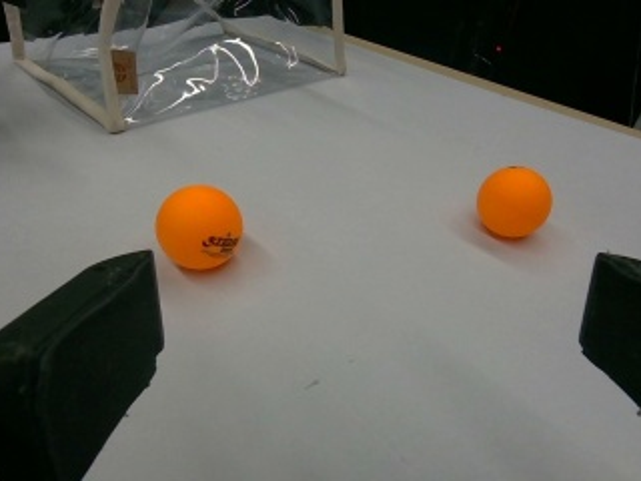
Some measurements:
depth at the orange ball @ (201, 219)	19 cm
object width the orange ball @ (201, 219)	4 cm
